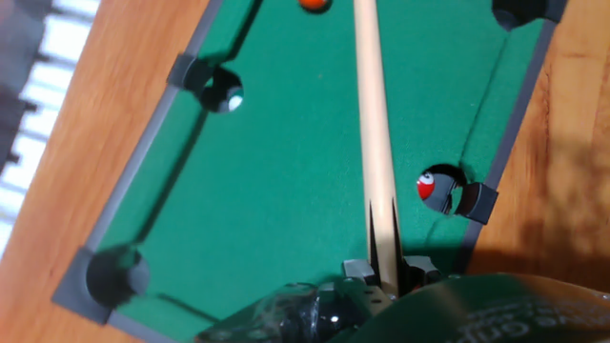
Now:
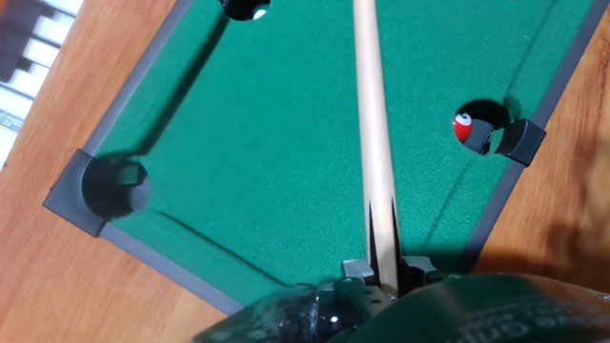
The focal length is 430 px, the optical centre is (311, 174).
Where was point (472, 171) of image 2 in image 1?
[437, 233]
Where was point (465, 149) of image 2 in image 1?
[429, 210]
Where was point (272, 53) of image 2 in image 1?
[249, 139]
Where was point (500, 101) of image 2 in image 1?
[456, 165]
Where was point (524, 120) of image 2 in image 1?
[478, 183]
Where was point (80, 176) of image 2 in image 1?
[84, 272]
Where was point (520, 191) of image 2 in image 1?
[484, 234]
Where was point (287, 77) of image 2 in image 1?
[265, 159]
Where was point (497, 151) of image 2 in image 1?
[457, 211]
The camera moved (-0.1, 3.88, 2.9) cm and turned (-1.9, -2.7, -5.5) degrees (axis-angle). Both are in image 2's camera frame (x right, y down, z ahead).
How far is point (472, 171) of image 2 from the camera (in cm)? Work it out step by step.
In image 1: (437, 233)
Lens distortion: small
With the camera's turn undone = (437, 233) rotated by (1.9, 2.7, 5.5) degrees = (453, 232)
Disparity in y = 232 - 171 = 61 px
Pixels from centre = 232 - 174 = 58 px
Depth = (focal length * move down - pixels from centre * move ahead) / disparity = (430 * 3.88 - 58 * 2.9) / 61 = (1668.4 - 168.2) / 61 = 1500.2 / 61 = 24.6 cm
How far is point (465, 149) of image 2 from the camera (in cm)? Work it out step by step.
In image 1: (429, 210)
Lens distortion: small
With the camera's turn undone = (429, 210) rotated by (1.9, 2.7, 5.5) degrees = (447, 208)
Disparity in y = 208 - 149 = 59 px
Pixels from centre = 208 - 174 = 34 px
Depth = (focal length * move down - pixels from centre * move ahead) / disparity = (430 * 3.88 - 34 * 2.9) / 59 = (1668.4 - 98.6) / 59 = 1569.8 / 59 = 26.6 cm
